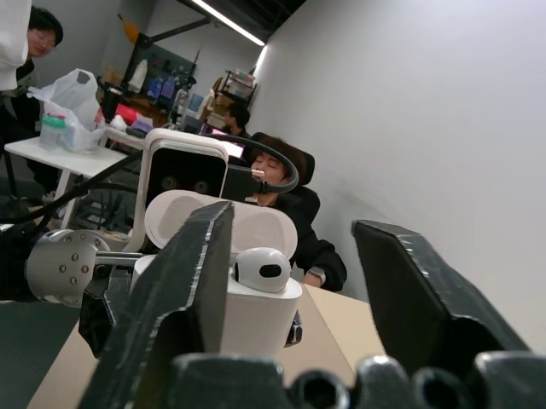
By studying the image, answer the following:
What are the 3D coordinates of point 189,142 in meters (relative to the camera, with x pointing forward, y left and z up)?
(0.179, 0.042, 0.032)

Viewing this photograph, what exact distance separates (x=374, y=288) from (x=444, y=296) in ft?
0.082

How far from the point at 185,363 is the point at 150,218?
0.115m

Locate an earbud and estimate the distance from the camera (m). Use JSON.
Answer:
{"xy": [260, 268], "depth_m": 0.125}

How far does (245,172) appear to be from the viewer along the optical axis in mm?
204

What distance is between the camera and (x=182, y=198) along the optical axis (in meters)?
0.166

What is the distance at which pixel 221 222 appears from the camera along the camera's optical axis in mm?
81

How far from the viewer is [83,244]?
0.821 feet

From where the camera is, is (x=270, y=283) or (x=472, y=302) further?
(x=270, y=283)

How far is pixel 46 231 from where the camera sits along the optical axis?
0.266m

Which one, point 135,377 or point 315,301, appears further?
point 315,301

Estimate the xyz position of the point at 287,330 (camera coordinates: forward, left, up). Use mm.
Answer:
(127, -7, -48)

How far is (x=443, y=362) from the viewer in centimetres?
6.6

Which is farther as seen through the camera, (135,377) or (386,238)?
(386,238)

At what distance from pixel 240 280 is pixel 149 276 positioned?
6.7 cm

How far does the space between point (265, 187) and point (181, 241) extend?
14.3 cm

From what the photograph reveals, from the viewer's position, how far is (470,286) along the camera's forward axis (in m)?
0.065

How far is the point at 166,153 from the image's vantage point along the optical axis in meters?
0.175
